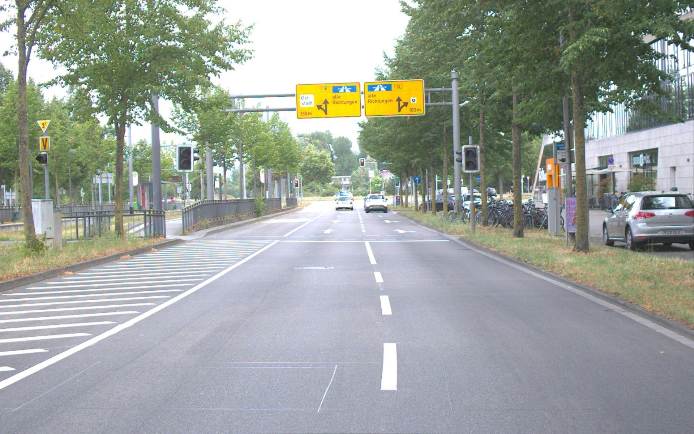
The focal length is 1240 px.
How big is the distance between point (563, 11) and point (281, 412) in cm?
2067

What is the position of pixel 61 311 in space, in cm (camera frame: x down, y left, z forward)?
(128, 372, 1626)

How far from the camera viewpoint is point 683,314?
45.3 ft

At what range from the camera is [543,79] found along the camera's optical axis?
33.5 metres

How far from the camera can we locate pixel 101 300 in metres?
17.9

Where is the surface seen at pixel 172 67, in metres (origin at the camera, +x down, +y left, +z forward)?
(-4.06, 4.85, 34.99)

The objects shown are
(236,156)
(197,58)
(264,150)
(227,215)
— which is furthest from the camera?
(264,150)

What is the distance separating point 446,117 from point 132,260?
4071 centimetres

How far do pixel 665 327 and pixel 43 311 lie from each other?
788 centimetres

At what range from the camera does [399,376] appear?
10355mm

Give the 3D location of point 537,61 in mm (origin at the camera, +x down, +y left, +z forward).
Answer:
(-3542, -4559, 29304)

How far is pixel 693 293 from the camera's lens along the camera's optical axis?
16044 millimetres

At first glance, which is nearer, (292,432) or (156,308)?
(292,432)

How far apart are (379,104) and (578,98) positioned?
105ft

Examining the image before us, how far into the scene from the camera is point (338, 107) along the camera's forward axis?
61534 millimetres

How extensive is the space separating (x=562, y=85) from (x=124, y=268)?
36.7 feet

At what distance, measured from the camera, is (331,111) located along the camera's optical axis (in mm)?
61539

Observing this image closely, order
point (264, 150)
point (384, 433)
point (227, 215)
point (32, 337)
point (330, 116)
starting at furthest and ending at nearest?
1. point (264, 150)
2. point (330, 116)
3. point (227, 215)
4. point (32, 337)
5. point (384, 433)

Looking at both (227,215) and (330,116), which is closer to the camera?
(227,215)

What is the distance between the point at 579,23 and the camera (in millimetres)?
28749

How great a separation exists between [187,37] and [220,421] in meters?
28.5

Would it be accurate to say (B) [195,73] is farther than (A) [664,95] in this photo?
Yes

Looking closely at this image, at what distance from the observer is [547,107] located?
112 ft
